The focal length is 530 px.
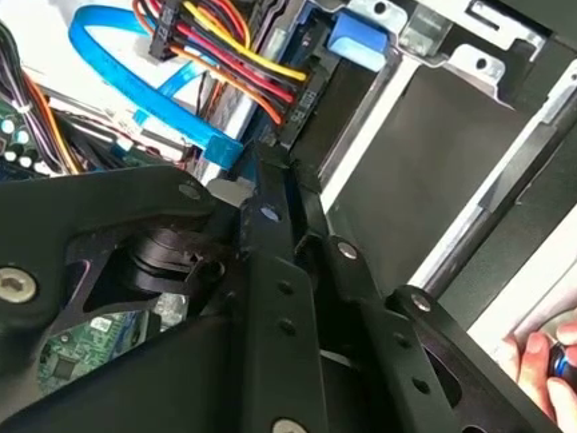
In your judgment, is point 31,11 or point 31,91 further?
point 31,11

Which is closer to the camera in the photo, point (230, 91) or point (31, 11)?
point (230, 91)

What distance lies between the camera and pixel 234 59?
0.526 ft

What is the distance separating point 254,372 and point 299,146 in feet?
0.376

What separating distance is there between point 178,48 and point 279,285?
10.2 centimetres

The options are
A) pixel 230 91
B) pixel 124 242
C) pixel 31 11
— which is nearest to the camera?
pixel 124 242

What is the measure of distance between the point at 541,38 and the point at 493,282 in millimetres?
78

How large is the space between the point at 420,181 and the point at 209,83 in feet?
0.367

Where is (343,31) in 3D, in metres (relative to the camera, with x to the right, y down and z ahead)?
(0.016, -0.053, 0.154)

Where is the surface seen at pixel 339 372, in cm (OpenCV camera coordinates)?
(0.8, 2.6, 9.0)

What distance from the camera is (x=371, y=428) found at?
0.081 meters

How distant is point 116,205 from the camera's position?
0.302 feet

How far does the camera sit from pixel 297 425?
6.5 cm

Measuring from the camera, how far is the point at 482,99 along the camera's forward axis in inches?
8.65

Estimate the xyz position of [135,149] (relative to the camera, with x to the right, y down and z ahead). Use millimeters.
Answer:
(-78, -34, 264)

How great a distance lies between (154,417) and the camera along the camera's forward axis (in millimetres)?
64

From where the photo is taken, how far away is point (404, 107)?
30.1cm

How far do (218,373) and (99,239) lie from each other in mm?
31

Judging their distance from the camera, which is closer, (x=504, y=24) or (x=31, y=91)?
(x=504, y=24)

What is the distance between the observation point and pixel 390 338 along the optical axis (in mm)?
93

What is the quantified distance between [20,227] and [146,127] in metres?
0.191

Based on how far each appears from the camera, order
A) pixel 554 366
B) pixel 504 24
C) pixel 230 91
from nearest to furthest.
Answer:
pixel 504 24, pixel 230 91, pixel 554 366

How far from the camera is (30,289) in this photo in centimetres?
6.6
